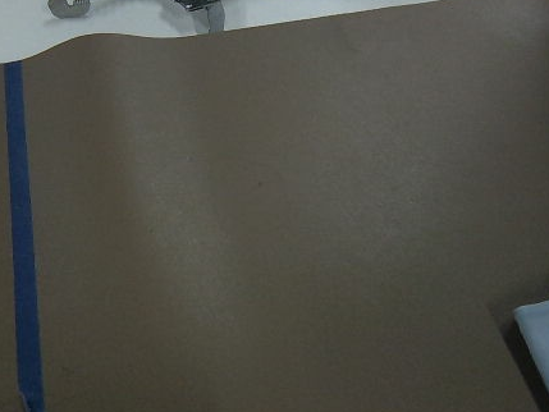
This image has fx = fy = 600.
Compared with the spot at pixel (35,95), is the spot at pixel (348,291) farther from the camera? -> nope
Is the spot at pixel (350,4) nearer the camera than the spot at pixel (82,251) is? -> nope
The spot at pixel (239,408) — depth? (in mm) -> The camera is 249 millimetres from the spot at pixel (239,408).
Can you tell me which is farther away, the spot at pixel (44,346) or the spot at pixel (342,177)? -> It's the spot at pixel (342,177).
For the log: distance between the spot at pixel (348,291) and the spot at pixel (342,177)? (in mm) -> My estimate is 66 millimetres.
I want to know how far the spot at pixel (35,95) is from the spot at pixel (82,251). (in mm) -> The distance is about 106 millimetres.
